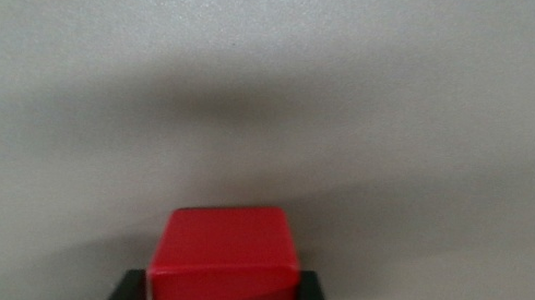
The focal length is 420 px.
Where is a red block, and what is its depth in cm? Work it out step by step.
Position in the image: (225, 266)
Edges: (152, 298), (295, 294)
Apparent span = sqrt((295 - 152)**2 + (298 - 294)**2) = 143 px
True span ~ 4.8 cm
Depth = focal length * true span / apparent span = 420 * 4.8 / 143 = 14.1 cm
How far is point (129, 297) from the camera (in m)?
0.138
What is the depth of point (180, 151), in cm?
17.6
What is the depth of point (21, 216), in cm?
18.1
